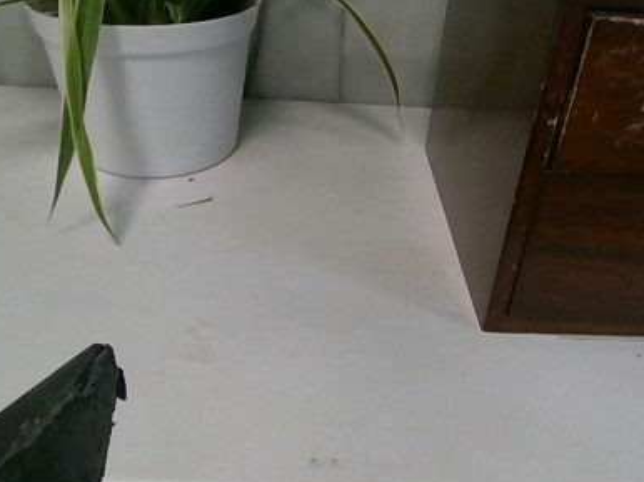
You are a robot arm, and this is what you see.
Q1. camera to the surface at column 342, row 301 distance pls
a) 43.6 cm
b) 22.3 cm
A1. a

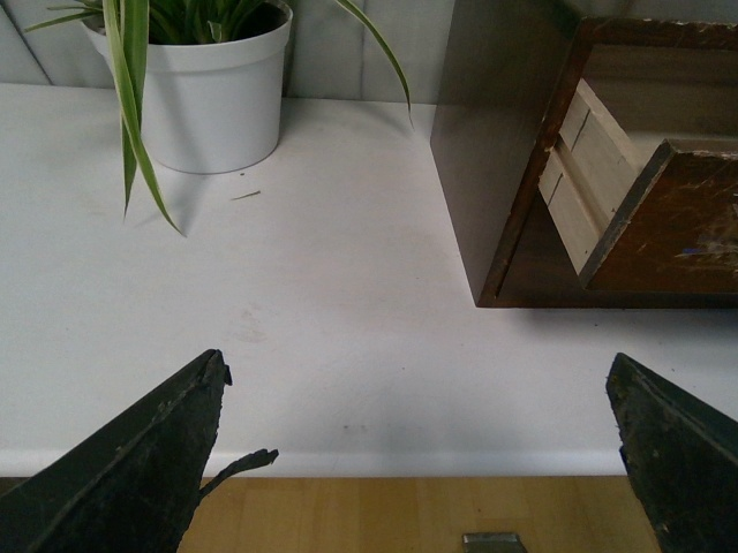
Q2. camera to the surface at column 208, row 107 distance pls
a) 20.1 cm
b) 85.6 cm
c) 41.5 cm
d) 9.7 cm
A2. c

